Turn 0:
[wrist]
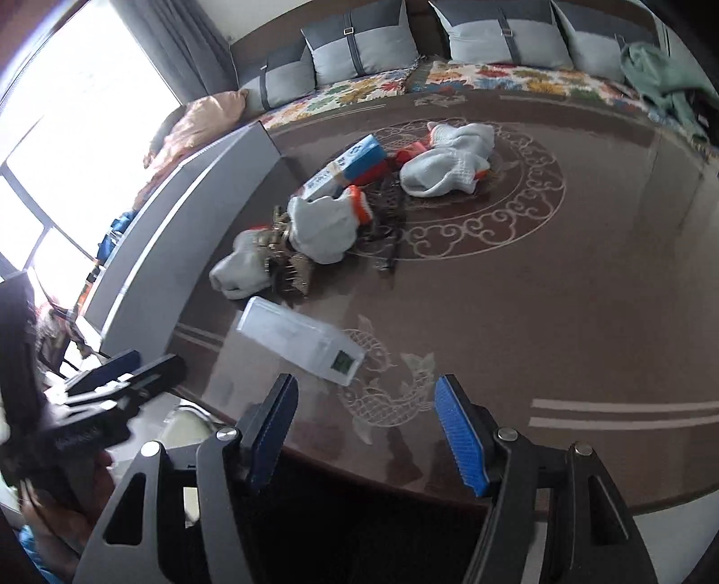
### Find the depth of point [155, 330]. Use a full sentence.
Point [155, 330] is at a depth of 306mm.

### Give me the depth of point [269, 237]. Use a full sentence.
Point [269, 237] sits 272mm from the camera.

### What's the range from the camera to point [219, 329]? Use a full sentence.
The camera is separated from point [219, 329] by 299mm.

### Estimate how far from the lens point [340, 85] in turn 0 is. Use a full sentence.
The distance between the camera and point [340, 85] in turn 0 comes out to 1008mm.

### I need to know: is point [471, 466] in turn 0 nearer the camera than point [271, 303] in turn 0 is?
yes

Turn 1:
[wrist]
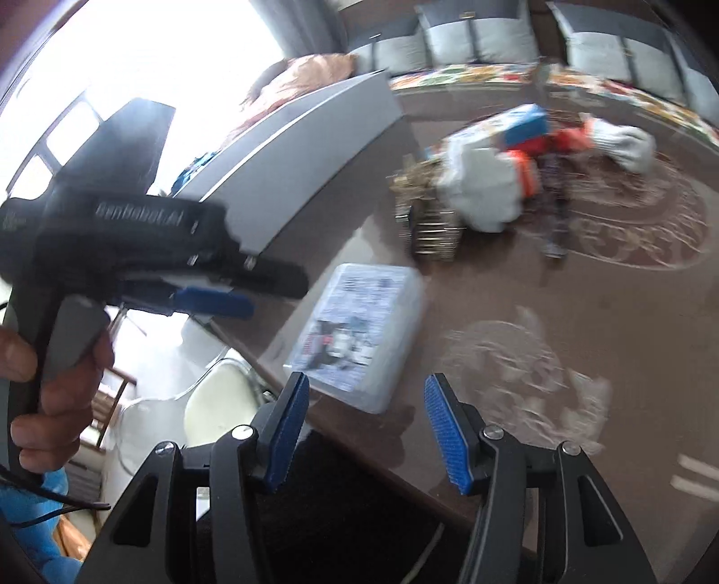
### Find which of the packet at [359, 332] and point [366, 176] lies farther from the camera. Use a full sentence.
Of the two, the packet at [359, 332] and point [366, 176], the farther is point [366, 176].

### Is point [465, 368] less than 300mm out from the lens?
yes

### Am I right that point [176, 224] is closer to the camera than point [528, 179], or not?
yes

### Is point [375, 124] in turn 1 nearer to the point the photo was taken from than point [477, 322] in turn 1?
no

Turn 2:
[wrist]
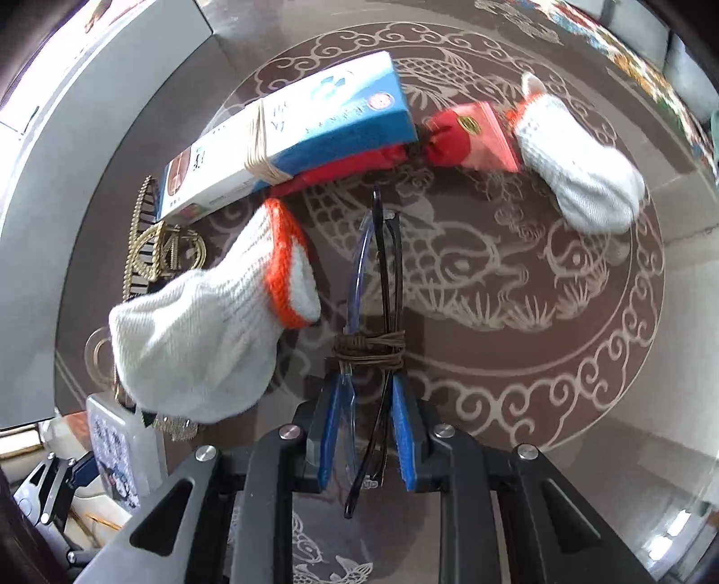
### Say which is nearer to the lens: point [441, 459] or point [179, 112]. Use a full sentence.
Of point [441, 459] and point [179, 112], the shallower in depth is point [441, 459].

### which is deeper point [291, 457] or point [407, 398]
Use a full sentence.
Between point [291, 457] and point [407, 398], the more distant from the lens is point [407, 398].

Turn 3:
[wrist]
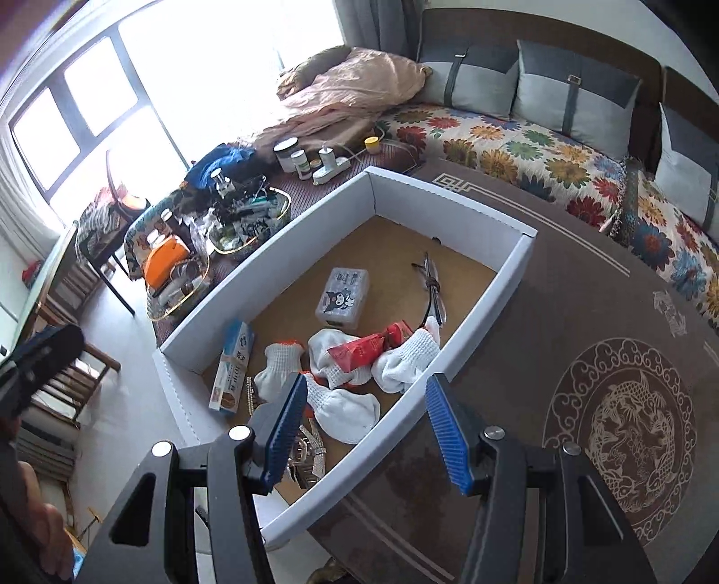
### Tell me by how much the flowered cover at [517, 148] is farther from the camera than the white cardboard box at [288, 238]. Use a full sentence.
The additional distance from the camera to the flowered cover at [517, 148], beyond the white cardboard box at [288, 238], is 309mm.

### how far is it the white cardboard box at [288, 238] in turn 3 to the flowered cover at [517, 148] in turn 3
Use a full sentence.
Measured point to point, the white cardboard box at [288, 238] in turn 3 and the flowered cover at [517, 148] in turn 3 are 835mm apart.

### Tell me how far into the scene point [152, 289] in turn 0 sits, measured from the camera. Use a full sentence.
The z-distance from the camera to point [152, 289] in turn 0 is 298mm.

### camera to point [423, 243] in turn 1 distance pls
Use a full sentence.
The distance between the camera and point [423, 243] in turn 1 comes out to 204mm.

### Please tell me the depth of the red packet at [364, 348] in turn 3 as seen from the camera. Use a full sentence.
In camera coordinates, the red packet at [364, 348] in turn 3 has a depth of 326mm.

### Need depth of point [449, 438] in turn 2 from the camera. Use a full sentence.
The image puts point [449, 438] in turn 2 at a depth of 73mm.

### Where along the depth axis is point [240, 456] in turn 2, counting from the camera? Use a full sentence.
Along the camera's viewing axis, point [240, 456] in turn 2 is 68mm out.

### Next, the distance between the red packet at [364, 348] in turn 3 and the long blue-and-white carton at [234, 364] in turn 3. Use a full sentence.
Measured in 3D, the distance from the red packet at [364, 348] in turn 3 to the long blue-and-white carton at [234, 364] in turn 3 is 196mm.

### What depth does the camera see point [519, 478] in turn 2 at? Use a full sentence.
The z-distance from the camera to point [519, 478] in turn 2 is 54mm.

